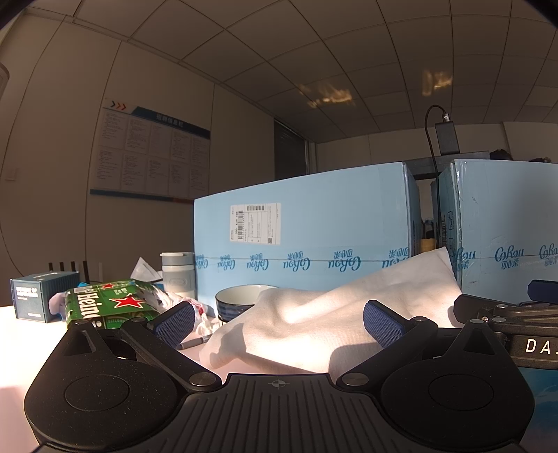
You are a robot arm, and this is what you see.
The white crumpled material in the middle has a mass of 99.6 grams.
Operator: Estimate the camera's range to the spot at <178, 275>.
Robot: 0.52 meters
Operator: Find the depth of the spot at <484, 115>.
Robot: 2.57 meters
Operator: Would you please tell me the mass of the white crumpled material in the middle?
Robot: Its mass is 99.6 grams.
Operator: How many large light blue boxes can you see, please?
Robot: Two blue boxes
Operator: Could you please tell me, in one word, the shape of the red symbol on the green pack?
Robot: Star
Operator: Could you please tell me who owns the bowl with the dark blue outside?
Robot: I'm sorry, but I can't tell from the photo who owns the bowl.
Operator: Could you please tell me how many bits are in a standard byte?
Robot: Eight bits
